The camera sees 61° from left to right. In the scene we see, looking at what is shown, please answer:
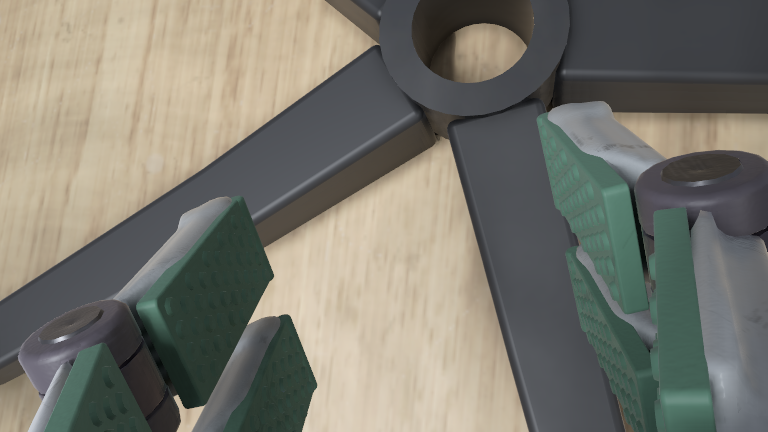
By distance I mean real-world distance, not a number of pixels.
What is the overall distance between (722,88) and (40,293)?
297 millimetres

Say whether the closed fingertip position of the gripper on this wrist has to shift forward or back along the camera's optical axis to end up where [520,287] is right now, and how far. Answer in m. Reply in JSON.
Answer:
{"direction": "forward", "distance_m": 0.120}

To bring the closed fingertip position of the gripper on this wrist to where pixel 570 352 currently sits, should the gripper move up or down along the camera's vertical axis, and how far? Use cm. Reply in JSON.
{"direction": "down", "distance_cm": 3.5}

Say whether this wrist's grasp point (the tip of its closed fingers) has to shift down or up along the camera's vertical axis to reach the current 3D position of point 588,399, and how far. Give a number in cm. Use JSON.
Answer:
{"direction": "down", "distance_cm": 5.1}

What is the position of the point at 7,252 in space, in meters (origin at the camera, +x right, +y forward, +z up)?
(-0.202, 0.349, -0.020)

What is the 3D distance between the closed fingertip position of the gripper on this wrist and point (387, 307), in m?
0.174

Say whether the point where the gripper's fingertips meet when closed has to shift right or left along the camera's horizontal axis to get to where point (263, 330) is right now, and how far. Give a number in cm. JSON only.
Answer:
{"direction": "left", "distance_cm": 3.2}

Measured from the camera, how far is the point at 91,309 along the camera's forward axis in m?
0.097

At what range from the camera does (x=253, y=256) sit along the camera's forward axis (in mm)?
135

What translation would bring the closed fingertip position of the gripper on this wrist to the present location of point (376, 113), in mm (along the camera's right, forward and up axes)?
(-9, 141, 58)

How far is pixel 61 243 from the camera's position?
1.123ft

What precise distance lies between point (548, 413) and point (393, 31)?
0.529ft

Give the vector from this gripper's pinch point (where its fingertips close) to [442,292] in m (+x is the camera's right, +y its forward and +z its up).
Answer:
(0.020, 0.168, -0.019)

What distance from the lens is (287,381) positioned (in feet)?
0.454

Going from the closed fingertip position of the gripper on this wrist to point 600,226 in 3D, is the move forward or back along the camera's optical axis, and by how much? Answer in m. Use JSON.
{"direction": "back", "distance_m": 0.034}

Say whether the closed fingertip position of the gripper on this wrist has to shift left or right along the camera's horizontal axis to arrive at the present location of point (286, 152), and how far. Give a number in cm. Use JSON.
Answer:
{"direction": "left", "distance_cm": 4.8}

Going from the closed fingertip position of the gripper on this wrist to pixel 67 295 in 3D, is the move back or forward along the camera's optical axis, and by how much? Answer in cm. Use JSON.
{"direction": "forward", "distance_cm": 15.7}

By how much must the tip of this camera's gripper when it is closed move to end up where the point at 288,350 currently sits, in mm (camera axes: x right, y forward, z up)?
(-27, 15, -14)

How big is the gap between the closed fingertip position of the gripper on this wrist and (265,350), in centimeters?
3.4
